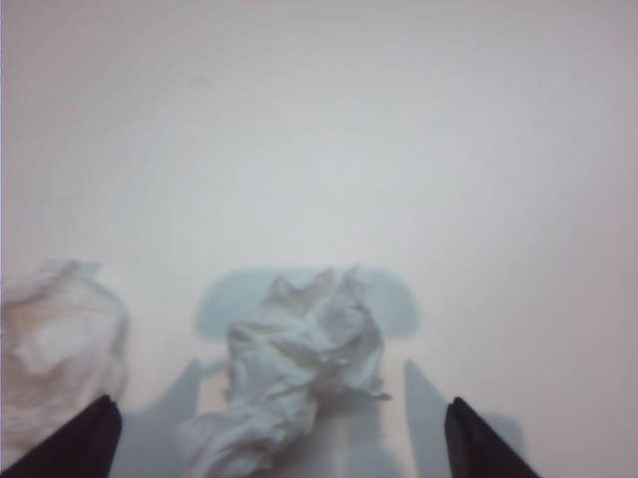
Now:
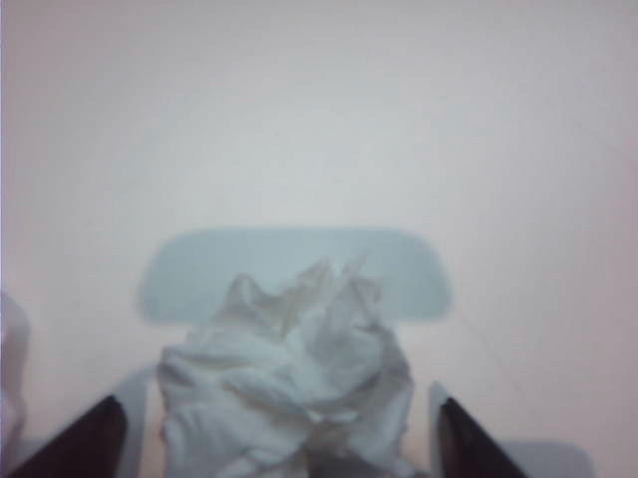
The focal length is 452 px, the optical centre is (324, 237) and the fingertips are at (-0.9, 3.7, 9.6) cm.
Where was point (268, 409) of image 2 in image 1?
[295, 356]
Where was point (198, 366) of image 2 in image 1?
[253, 331]
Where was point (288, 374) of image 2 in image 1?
[307, 334]
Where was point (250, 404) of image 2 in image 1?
[284, 354]
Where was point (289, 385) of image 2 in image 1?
[308, 340]
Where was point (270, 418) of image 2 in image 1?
[296, 362]
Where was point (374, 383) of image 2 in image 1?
[358, 343]
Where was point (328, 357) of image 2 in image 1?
[331, 325]
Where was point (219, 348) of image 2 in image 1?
[266, 320]
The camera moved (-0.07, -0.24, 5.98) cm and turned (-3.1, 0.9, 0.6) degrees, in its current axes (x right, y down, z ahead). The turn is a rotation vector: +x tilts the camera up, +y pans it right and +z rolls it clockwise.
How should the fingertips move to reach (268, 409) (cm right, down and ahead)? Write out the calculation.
Match in image 1: (295, 356)
Lens distortion: small
Corrected for the turn = (295, 356) rotated by (3.1, -0.9, -0.6) degrees = (289, 331)
Shift in y = 331 − 409 = -78 px
Pixels from centre = 331 − 237 = 94 px
Depth = (focal length × move down − pixels from centre × move ahead) / shift = (452 × (-0.24) − 94 × 5.98) / (-78) = (-108.48 − 562.12) / (-78) = -670.6 / (-78) = 8.6 cm
Right of the camera = (x − centre x) × depth / focal length = (268 − 324) × 8.6 / 452 = -1.1 cm
Down from the camera = (y − centre y) × depth / focal length = (409 − 237) × 8.6 / 452 = 3.3 cm
Offset = (right, down, depth) − fingertips = (-1.1, 3.3, 8.6) − (-0.9, 3.7, 9.6) = (-0.2, -0.4, -1.0) cm
Between the fingers? yes
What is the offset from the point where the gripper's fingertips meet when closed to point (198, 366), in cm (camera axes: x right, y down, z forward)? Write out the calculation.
Match in image 1: (253, 331)
Lens distortion: small
Corrected for the turn = (253, 331) rotated by (3.1, -0.9, -0.6) degrees = (247, 307)
Shift in y = 307 − 366 = -59 px
Pixels from centre = 307 − 237 = 70 px
Depth = (focal length × move down − pixels from centre × move ahead) / shift = (452 × (-0.24) − 70 × 5.98) / (-59) = (-108.48 − 418.6) / (-59) = -527.08 / (-59) = 8.9 cm
Right of the camera = (x − centre x) × depth / focal length = (198 − 324) × 8.9 / 452 = -2.5 cm
Down from the camera = (y − centre y) × depth / focal length = (366 − 237) × 8.9 / 452 = 2.5 cm
Offset = (right, down, depth) − fingertips = (-2.5, 2.5, 8.9) − (-0.9, 3.7, 9.6) = (-1.6, -1.2, -0.7) cm
Between the fingers? maybe
